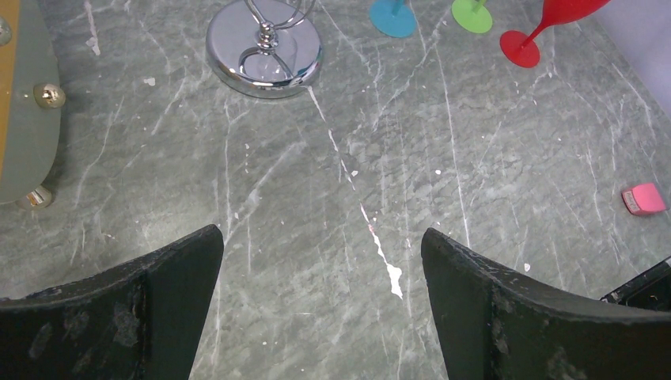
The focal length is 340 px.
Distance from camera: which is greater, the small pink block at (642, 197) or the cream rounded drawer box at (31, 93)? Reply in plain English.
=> For the small pink block at (642, 197) versus the cream rounded drawer box at (31, 93), the deeper object is the small pink block.
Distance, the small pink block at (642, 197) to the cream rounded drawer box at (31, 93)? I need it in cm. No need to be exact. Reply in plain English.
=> The direct distance between the small pink block at (642, 197) and the cream rounded drawer box at (31, 93) works out to 73 cm.
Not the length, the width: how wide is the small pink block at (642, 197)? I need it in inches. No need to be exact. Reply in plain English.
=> The real-world width of the small pink block at (642, 197) is close to 2 in.
